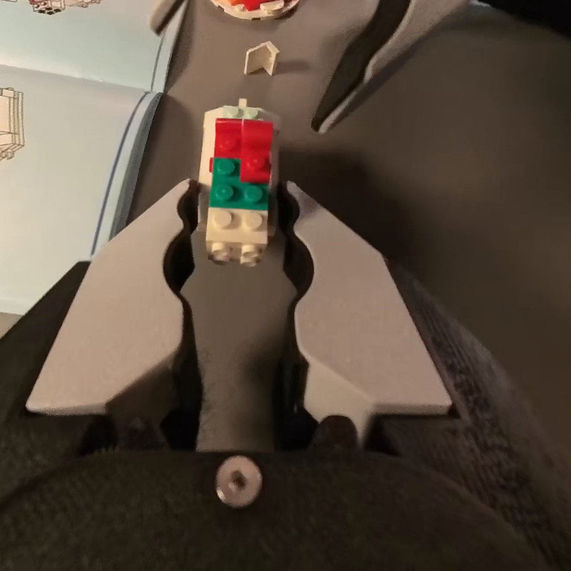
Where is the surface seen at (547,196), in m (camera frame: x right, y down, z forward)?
(0.138, -0.052, 0.216)

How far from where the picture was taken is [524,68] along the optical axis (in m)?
0.24

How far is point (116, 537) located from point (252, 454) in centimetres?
1.9

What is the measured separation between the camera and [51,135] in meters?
0.14

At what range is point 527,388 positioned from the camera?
0.18 m

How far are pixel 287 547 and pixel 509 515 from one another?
0.101 feet

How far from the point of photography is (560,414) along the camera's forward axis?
184mm

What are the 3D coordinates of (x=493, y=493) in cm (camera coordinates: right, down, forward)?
(2.8, 2.7, 6.2)

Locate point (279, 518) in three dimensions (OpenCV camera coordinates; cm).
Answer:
(-0.1, 2.7, 5.3)

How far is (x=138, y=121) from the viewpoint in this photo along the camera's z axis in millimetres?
157

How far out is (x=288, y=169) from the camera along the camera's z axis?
7.45 inches

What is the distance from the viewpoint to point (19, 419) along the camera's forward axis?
0.199 feet

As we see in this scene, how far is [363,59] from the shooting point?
0.10 m

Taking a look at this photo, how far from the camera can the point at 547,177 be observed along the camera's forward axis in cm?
22.0
